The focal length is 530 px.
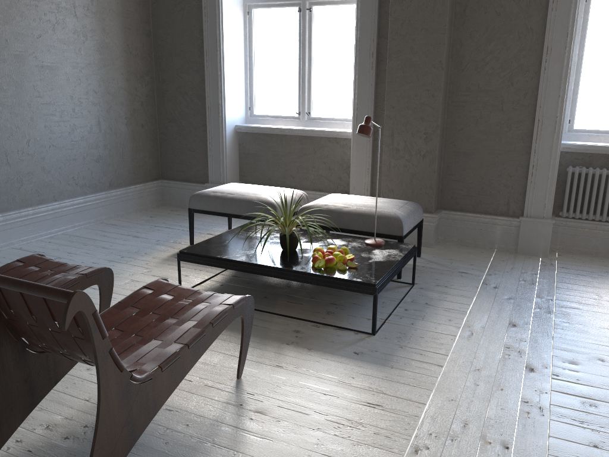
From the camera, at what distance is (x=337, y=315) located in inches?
122

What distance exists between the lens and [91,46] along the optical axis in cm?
472

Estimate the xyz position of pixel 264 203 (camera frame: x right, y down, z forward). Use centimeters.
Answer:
(-48, -19, 402)

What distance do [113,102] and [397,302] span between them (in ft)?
11.3

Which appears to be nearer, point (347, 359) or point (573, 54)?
point (347, 359)

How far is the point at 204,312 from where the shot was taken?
2.24m

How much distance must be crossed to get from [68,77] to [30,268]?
2.46 metres

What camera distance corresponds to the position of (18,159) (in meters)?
4.20

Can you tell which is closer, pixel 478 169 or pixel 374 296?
pixel 374 296

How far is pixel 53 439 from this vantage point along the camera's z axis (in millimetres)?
1970

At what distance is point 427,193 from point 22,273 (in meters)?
2.99

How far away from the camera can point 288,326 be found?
116 inches

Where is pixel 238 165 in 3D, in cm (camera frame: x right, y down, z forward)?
(-93, -67, 557)

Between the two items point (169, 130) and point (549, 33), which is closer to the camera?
point (549, 33)

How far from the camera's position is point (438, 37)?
4087 millimetres

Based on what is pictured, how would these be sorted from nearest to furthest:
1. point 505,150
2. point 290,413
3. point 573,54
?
point 290,413, point 573,54, point 505,150

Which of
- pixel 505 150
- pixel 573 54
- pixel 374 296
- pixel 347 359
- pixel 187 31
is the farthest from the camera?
pixel 187 31

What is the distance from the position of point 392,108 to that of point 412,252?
1.48m

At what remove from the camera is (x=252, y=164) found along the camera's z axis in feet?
18.1

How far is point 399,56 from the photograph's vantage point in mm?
4233

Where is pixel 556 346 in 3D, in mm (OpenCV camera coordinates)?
(1208, 621, 2771)

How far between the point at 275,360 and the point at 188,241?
7.21ft

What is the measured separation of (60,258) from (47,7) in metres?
2.06
